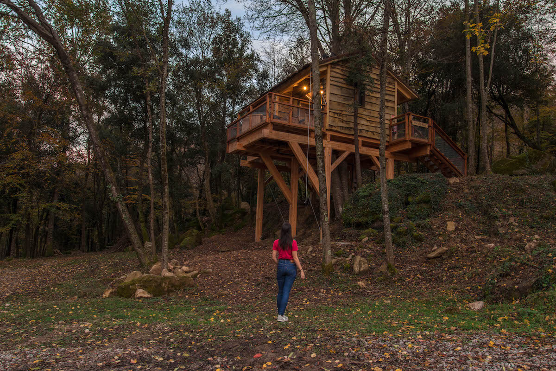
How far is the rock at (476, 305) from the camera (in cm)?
656.1
